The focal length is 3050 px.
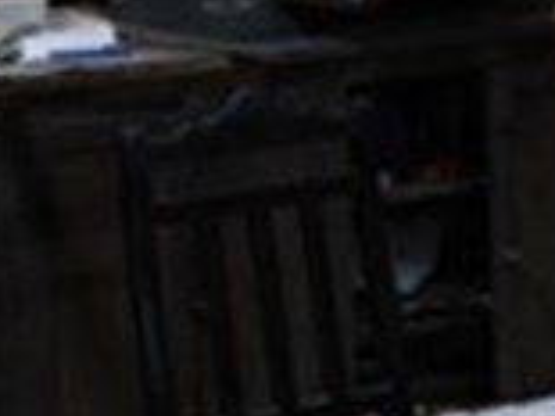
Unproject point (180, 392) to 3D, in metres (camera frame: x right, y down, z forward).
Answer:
(-0.13, 0.25, 4.22)

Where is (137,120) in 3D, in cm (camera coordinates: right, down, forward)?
(-22, -14, 480)

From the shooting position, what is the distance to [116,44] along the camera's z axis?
5100 millimetres

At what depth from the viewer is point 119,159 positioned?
445 cm

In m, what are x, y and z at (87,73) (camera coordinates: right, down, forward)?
(-0.30, -0.21, 4.90)

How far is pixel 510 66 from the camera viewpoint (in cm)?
540

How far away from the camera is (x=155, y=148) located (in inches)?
163

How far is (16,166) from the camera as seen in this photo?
4.88m

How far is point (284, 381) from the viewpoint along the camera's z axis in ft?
13.5

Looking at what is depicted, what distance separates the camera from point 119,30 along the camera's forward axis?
5.29m

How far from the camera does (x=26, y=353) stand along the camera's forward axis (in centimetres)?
493

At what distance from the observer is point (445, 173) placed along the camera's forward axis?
5.48 metres
